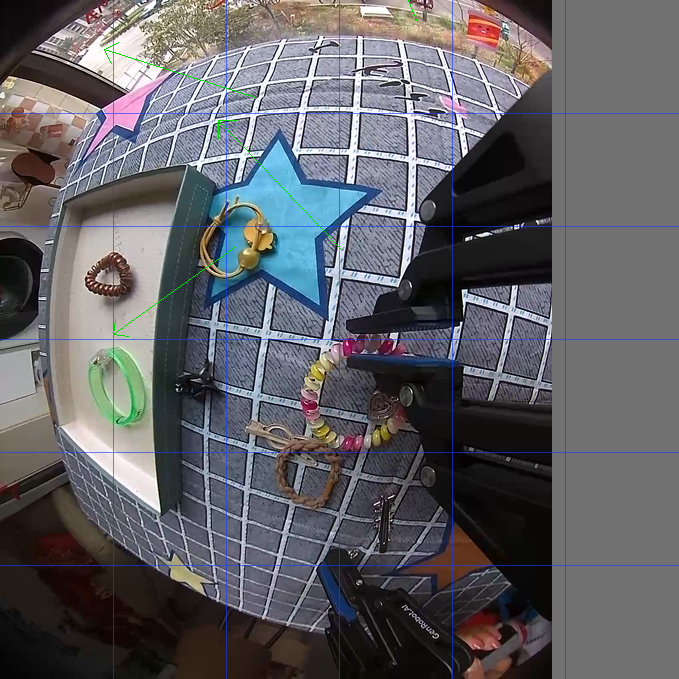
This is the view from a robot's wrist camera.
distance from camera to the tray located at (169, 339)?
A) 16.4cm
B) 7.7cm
A)

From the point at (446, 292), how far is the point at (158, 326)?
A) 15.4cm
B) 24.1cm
A)

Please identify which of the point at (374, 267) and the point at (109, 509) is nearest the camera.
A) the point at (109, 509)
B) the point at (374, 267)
B)

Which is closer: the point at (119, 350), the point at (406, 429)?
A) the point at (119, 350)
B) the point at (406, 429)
B)

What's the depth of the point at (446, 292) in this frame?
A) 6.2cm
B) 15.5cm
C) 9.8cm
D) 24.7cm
A)

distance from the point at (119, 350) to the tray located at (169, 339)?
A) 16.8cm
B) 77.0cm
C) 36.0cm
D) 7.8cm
D)

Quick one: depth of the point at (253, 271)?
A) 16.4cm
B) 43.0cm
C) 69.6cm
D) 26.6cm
A)

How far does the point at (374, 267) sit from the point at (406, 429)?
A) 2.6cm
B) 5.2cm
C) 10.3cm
C)

